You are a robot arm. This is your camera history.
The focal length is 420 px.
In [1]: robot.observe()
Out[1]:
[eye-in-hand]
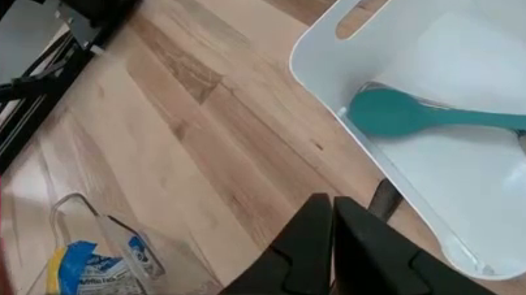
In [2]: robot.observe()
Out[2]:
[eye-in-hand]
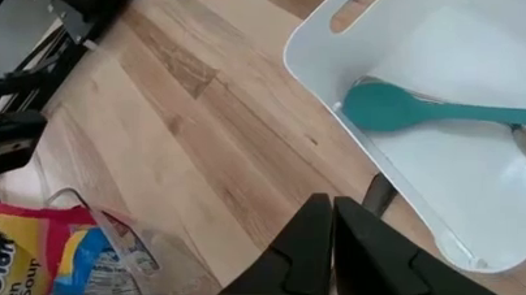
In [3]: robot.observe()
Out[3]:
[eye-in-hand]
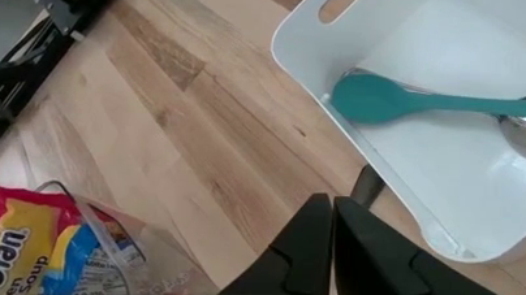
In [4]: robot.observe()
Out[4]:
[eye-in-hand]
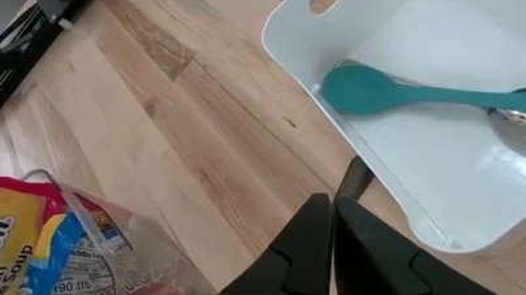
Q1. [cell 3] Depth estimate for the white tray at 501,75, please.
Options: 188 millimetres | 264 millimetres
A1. 264 millimetres

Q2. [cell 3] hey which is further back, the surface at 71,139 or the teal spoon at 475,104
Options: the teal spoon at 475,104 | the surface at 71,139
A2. the surface at 71,139

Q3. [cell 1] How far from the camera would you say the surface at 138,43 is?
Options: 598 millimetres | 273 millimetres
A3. 598 millimetres

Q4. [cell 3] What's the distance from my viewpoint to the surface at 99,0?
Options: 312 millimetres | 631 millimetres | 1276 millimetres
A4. 631 millimetres

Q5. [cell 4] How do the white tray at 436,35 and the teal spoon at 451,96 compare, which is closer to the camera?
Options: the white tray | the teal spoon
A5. the teal spoon

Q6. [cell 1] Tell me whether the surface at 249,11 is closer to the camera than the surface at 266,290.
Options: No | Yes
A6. No

